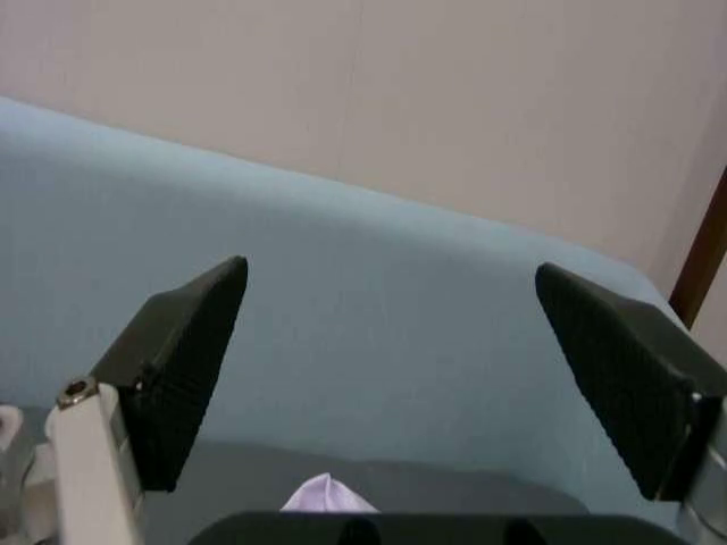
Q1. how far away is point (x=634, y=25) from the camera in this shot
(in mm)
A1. about 673mm

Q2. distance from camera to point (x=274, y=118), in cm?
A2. about 66.8cm

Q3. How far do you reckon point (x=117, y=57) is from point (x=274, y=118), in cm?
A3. about 26.6cm

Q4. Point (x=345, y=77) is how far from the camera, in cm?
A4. about 66.1cm

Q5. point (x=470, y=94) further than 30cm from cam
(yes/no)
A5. yes

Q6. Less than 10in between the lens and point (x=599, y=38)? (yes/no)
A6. no

